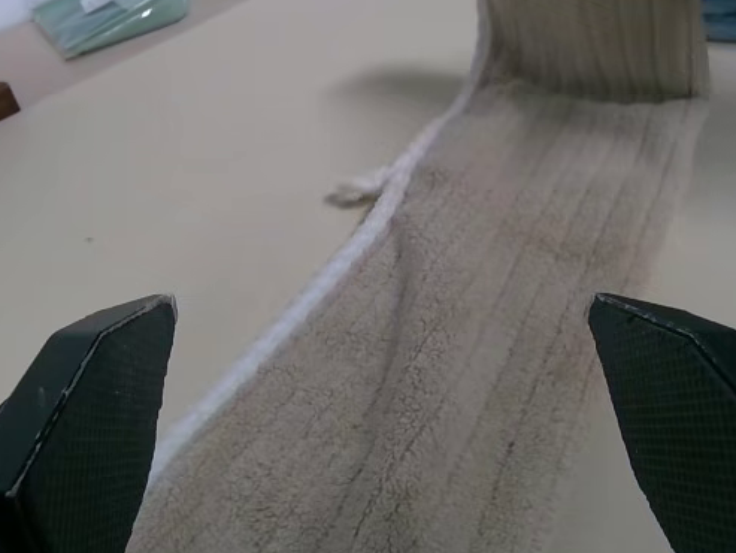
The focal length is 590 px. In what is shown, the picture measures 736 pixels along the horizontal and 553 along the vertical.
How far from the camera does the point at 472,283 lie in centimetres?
20.9

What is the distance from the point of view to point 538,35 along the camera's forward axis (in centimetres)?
30.4

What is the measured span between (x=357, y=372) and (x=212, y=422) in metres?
0.046

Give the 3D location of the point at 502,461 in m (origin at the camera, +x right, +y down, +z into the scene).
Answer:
(0.035, 0.048, 0.156)

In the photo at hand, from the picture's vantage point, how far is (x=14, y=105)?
391mm

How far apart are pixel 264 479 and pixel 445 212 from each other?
13.1 centimetres

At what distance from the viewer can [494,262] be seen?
0.217 m

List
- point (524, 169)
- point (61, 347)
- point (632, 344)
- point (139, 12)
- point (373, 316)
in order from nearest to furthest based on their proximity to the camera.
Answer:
point (61, 347), point (632, 344), point (373, 316), point (524, 169), point (139, 12)

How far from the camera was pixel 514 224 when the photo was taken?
232 millimetres

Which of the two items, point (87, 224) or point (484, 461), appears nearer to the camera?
point (484, 461)

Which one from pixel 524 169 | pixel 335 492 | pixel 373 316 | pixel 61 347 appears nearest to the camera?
pixel 61 347

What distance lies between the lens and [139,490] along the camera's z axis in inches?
3.11

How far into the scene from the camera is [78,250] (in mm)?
255

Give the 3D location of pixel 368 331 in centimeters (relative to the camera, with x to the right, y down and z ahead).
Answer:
(0.0, 1.8, 19.6)

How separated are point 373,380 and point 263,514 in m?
0.051

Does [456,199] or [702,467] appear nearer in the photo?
[702,467]

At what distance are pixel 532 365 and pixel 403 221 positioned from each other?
0.284 ft

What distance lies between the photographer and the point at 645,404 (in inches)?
3.48

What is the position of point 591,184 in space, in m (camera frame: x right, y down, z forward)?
(0.092, -0.038, 0.249)

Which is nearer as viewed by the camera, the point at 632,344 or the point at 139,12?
the point at 632,344

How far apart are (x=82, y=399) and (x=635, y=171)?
245mm

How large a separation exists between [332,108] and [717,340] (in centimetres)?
27.8

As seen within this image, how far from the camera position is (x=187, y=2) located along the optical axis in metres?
0.507
